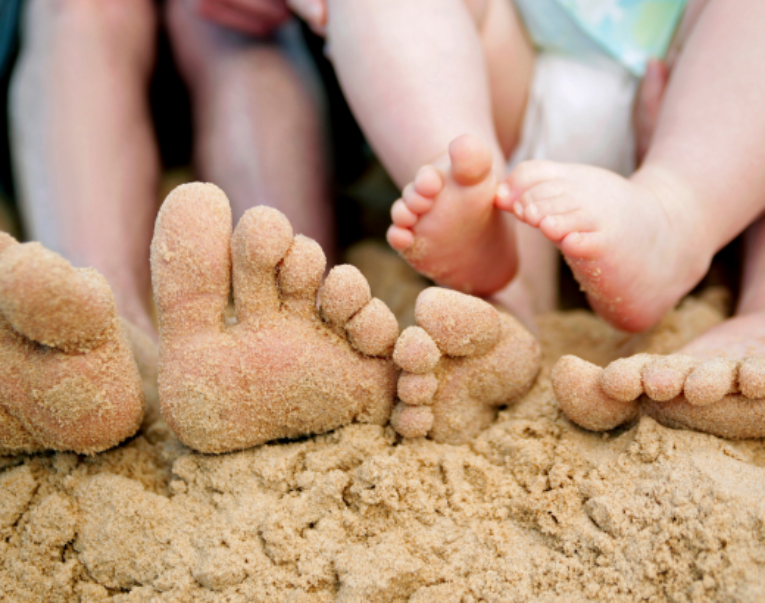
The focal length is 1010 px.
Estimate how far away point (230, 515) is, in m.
0.333
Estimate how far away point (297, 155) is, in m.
0.496
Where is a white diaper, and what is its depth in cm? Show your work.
Pixel: (580, 113)
Edge pixels: (531, 90), (633, 138)
Apparent span = sqrt((633 - 531)^2 + (138 - 90)^2) = 113 px
Real span ≈ 5.5 cm
Distance from the camera = focal length * real span / apparent span = 1010 * 5.5 / 113 = 49.2 cm
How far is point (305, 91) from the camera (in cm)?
51.5
